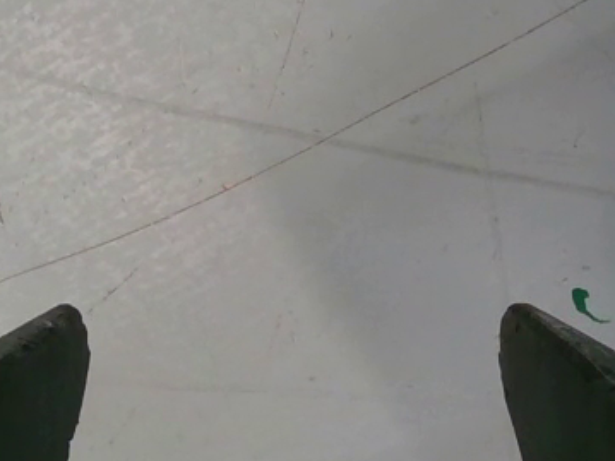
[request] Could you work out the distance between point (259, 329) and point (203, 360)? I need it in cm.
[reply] 2.1 centimetres
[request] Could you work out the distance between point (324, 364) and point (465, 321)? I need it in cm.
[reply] 4.1 centimetres
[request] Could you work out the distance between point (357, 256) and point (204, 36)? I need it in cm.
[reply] 6.8 centimetres
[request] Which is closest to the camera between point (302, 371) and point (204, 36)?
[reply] Point (204, 36)
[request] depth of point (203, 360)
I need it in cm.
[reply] 21.4 centimetres
